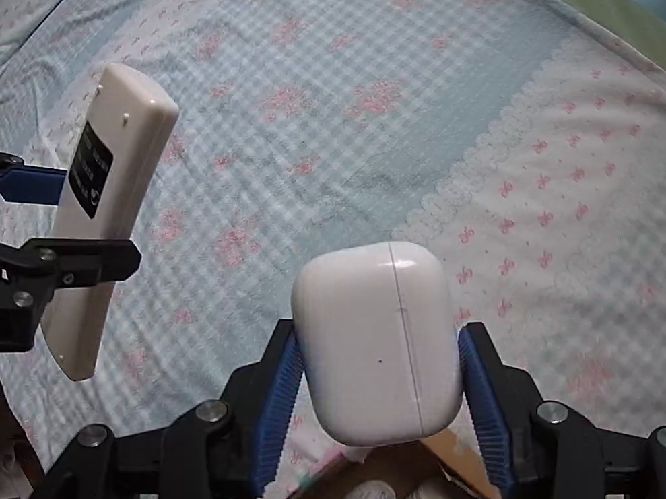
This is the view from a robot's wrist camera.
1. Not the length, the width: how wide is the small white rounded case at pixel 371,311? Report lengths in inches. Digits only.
1.7
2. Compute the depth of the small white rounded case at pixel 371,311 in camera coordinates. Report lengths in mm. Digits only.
109
